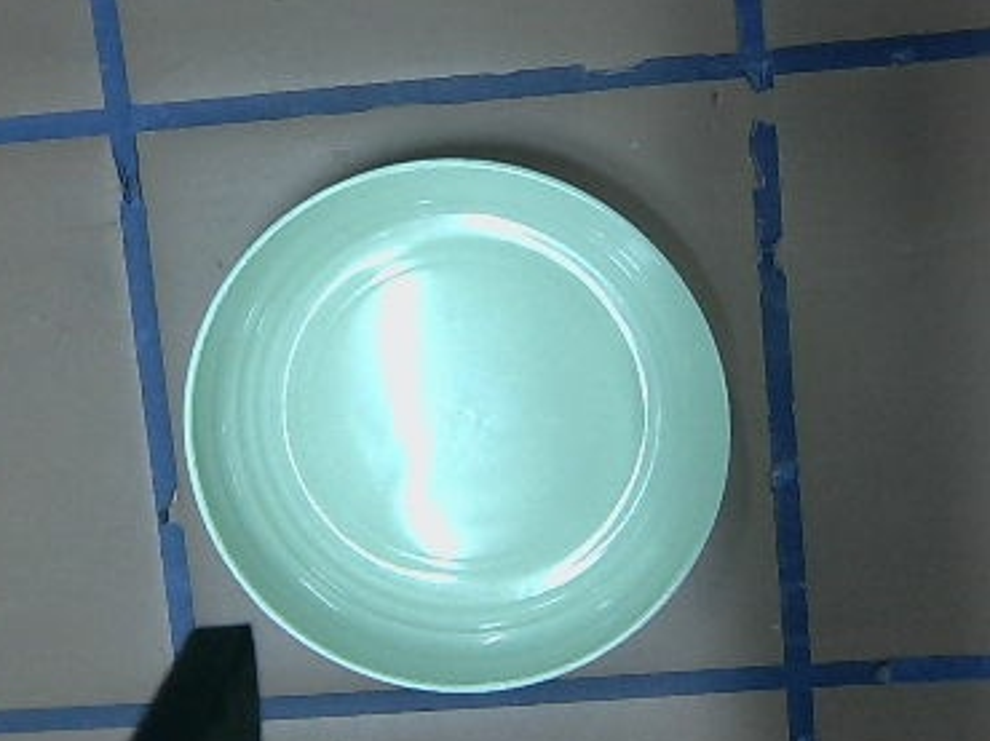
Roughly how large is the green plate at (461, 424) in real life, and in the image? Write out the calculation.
True span ≈ 20.6 cm
Edges: (185, 426), (729, 426)
Span in pixels = 729 − 185 = 544 px
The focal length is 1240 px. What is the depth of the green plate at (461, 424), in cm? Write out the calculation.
Depth = focal length × true span / span in pixels = 1240 × 20.6 / 544 = 47.0 cm
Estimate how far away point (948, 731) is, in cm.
49.0
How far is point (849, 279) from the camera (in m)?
0.47
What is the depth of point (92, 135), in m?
0.48
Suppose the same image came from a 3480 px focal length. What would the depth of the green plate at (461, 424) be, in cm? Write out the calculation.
Depth = focal length × true span / span in pixels = 3480 × 20.6 / 544 = 131.8 cm
